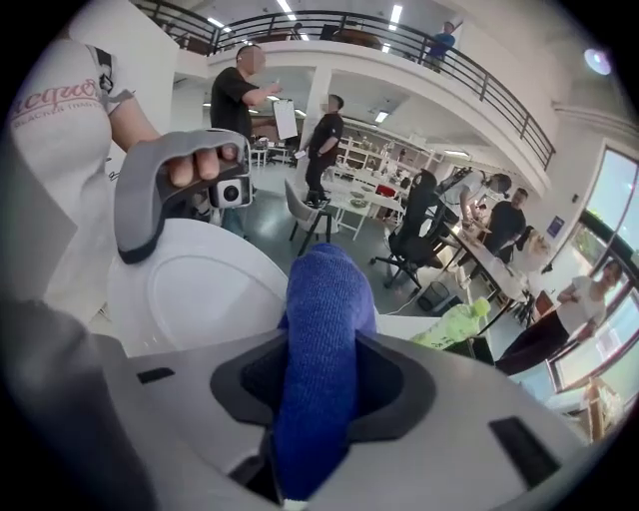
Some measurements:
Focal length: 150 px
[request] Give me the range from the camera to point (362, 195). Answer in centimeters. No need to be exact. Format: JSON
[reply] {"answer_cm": 178}
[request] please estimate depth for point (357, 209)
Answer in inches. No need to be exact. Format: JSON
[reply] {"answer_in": 74}
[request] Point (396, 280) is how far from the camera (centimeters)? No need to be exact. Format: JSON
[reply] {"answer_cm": 160}
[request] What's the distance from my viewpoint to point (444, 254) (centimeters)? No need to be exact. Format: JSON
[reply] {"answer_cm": 265}
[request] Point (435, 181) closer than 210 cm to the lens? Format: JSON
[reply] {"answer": true}
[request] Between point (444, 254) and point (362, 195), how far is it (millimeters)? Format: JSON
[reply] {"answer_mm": 2333}
